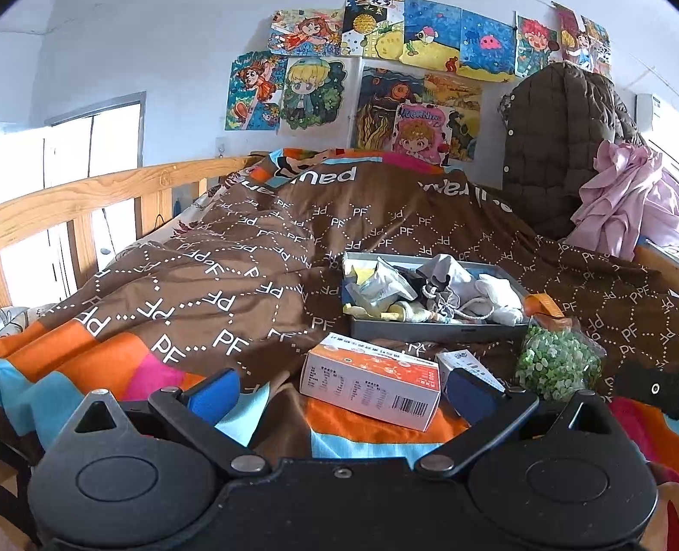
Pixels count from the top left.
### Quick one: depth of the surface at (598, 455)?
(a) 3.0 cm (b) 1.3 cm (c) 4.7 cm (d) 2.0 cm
c

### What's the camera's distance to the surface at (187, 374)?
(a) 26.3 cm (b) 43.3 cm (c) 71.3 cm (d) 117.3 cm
a

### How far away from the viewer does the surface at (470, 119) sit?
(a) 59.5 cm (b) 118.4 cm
b

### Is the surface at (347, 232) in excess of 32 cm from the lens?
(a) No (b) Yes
b

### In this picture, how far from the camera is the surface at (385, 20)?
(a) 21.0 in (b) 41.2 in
b

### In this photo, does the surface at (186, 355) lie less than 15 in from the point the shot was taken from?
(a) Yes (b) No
a

